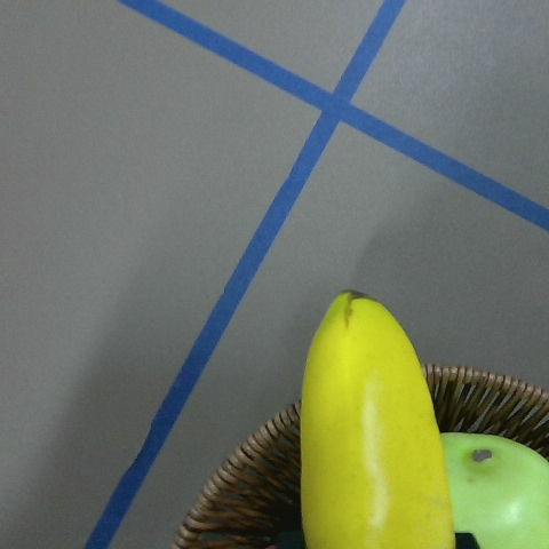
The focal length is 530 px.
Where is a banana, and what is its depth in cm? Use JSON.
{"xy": [373, 475], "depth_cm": 13.6}
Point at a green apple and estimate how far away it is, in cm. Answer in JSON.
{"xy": [510, 498], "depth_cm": 19.0}
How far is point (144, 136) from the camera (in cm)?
26.7
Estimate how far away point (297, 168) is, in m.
0.267
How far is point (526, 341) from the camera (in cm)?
26.4
